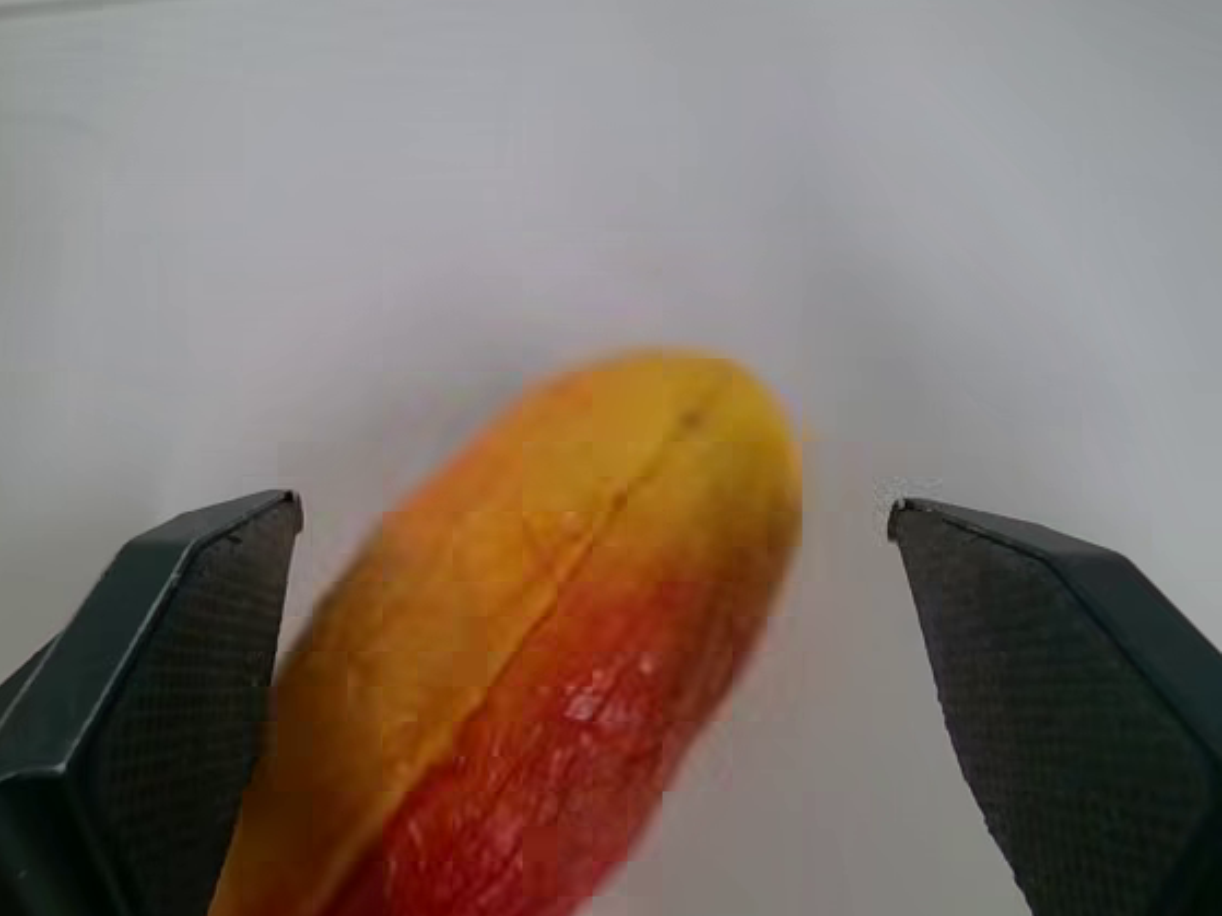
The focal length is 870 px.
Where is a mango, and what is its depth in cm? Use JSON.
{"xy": [495, 696], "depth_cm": 8.0}
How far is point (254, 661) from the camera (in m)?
0.080
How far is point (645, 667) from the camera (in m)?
0.089
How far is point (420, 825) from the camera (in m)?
0.075
